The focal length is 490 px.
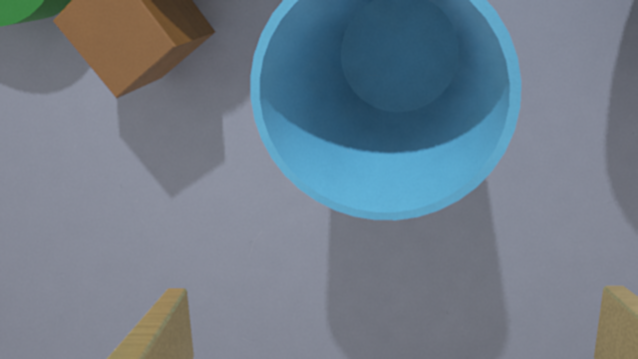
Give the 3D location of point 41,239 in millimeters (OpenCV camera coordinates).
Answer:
(-180, 39, 316)

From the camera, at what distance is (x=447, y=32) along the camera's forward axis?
0.667 feet

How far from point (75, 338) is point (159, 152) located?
0.18 metres

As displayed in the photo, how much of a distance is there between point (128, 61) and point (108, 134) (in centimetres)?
7.9

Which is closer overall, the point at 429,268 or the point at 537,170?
the point at 537,170

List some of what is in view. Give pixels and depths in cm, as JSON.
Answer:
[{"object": "block", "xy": [133, 38], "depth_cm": 19.8}, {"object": "cup", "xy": [386, 101], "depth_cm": 22.1}]

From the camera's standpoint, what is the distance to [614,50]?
19.5 cm

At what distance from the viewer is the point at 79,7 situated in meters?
0.20

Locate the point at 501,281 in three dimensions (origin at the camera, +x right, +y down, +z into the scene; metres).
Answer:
(0.094, 0.053, 0.251)

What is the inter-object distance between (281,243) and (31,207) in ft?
0.54

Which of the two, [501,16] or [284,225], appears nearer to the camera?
[501,16]

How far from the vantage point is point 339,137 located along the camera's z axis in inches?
7.63

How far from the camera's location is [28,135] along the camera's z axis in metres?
0.28

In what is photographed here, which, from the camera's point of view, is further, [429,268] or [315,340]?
[315,340]

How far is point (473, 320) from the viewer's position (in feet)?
0.87

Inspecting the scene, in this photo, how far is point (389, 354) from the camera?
0.947ft

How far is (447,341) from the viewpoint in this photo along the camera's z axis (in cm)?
27.5

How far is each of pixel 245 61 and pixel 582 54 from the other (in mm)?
147
